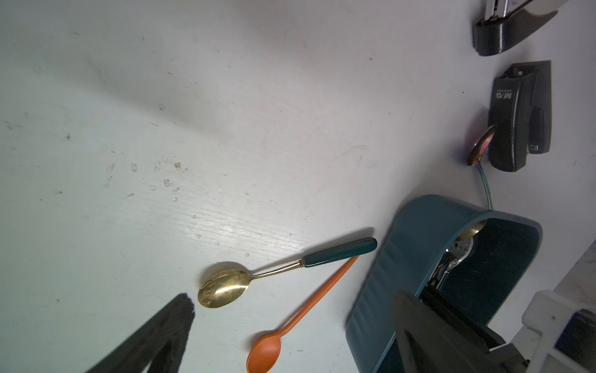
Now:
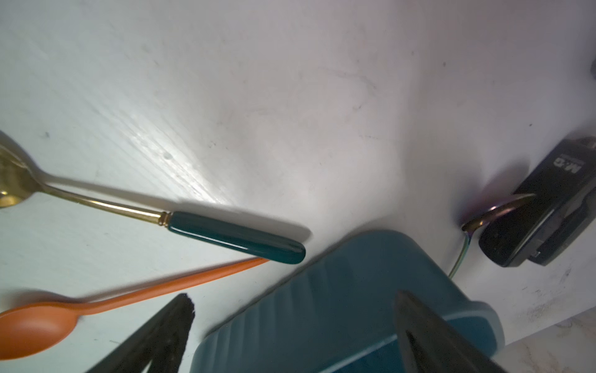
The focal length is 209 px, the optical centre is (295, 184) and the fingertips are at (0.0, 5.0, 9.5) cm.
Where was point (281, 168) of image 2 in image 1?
[340, 207]
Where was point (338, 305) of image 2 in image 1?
[410, 257]
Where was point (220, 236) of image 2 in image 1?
[330, 256]
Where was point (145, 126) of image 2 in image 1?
[278, 228]
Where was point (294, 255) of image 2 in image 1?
[371, 245]
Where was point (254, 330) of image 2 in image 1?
[373, 301]
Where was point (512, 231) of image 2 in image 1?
[503, 147]
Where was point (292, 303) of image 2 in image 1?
[386, 273]
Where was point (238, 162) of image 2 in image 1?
[320, 217]
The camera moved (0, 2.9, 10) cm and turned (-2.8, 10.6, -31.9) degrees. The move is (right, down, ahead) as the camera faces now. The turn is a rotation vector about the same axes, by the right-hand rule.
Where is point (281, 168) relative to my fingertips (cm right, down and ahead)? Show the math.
Match in image 1: (340, 207)
Lens distortion: small, but non-square pixels can throw off triangulation
Depth by eye ≈ 11.4 cm
Right of the camera = (x - centre x) × depth / focal length = (281 - 295) × 11.4 / 209 = -0.8 cm
Down from the camera = (y - centre y) × depth / focal length = (168 - 184) × 11.4 / 209 = -0.9 cm
Offset = (right, down, depth) - fingertips = (-0.8, -0.9, 11.4) - (0.0, 5.0, 9.5) = (-0.8, -5.9, 1.9) cm
If I closed now, would that point be between the fingertips? no
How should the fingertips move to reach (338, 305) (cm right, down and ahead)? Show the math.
Match in image 1: (410, 257)
Lens distortion: small
Without the rotation = (410, 257) rotated by (2.8, -10.6, 31.9) degrees = (317, 278)
Parallax in y = 278 - 305 = -27 px
Pixels from centre = 278 - 184 = 94 px
Depth = (focal length × move down - pixels from centre × move ahead) / parallax = (209 × 2.9 - 94 × 10) / (-27) = (606.1 - 940) / (-27) = -333.9 / (-27) = 12.4 cm
Right of the camera ≈ 2.6 cm
Down from the camera ≈ 6.8 cm
Offset = (right, down, depth) - fingertips = (2.6, 6.8, 12.4) - (0.0, 5.0, 9.5) = (2.6, 1.8, 2.9) cm
If I closed now, would that point be between the fingertips? no
